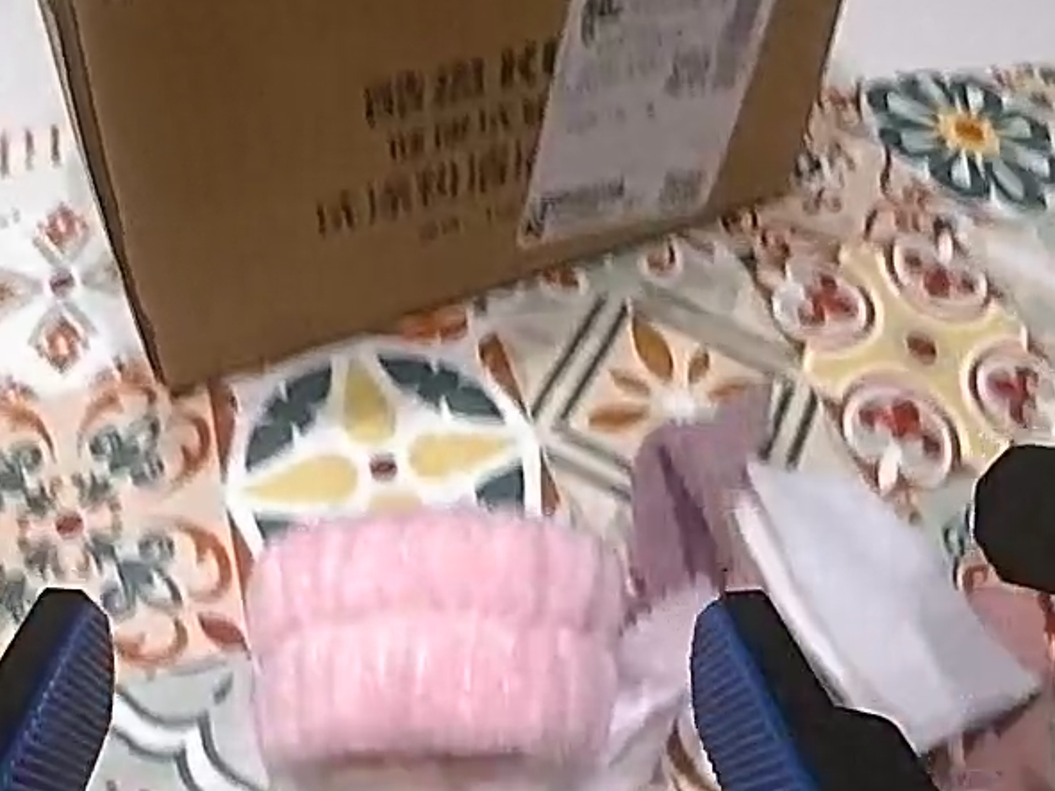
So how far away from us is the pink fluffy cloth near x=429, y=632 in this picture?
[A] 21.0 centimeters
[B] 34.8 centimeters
A
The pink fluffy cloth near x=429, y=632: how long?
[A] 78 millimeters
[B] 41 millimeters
A
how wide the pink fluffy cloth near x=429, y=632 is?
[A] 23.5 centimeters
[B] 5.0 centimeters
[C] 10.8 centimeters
B
